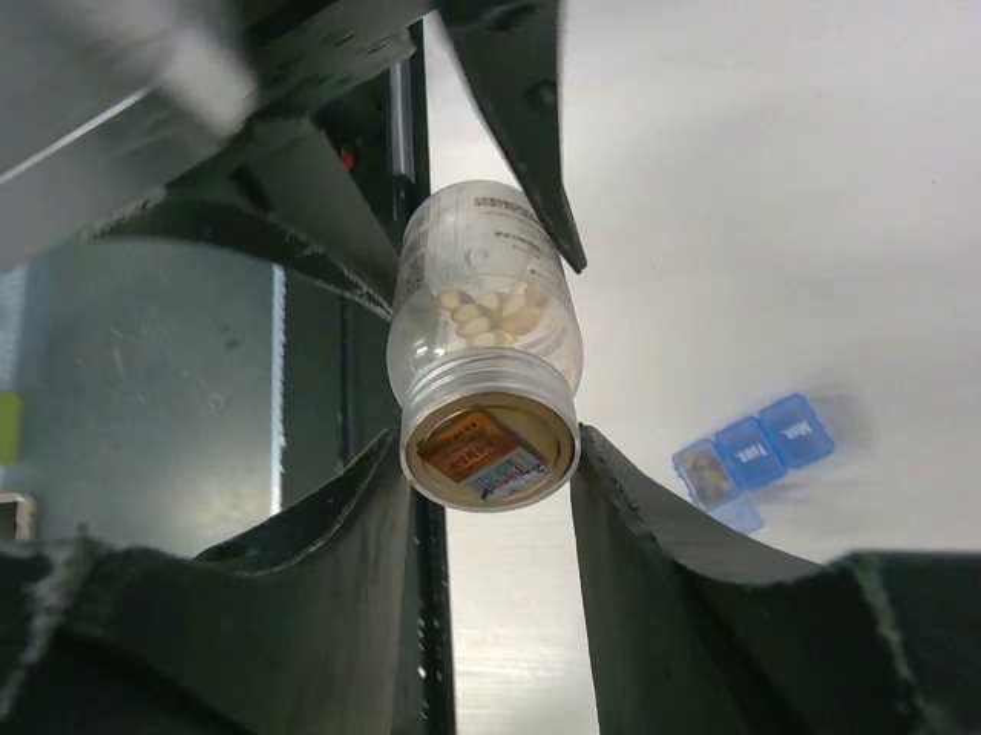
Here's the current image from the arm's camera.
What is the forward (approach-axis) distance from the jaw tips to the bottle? Approximately 1.0 centimetres.
